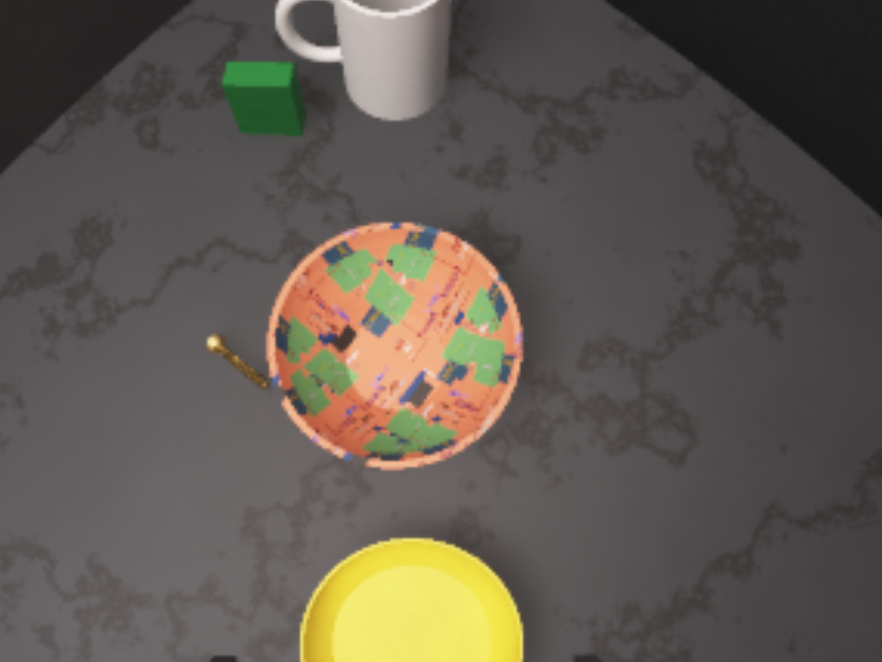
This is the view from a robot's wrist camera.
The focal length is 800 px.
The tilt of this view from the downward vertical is 16 deg.
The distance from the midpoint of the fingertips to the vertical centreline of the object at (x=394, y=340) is 5.0 inches.
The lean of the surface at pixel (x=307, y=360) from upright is 39 deg.
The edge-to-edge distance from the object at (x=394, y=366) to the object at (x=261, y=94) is 3.6 inches.
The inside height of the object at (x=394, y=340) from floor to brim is 1.7 inches.
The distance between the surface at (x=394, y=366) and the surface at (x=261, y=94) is 6.9 inches.
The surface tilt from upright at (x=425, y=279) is 40 deg.
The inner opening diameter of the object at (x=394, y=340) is 4.8 inches.
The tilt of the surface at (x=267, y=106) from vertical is 0 deg.
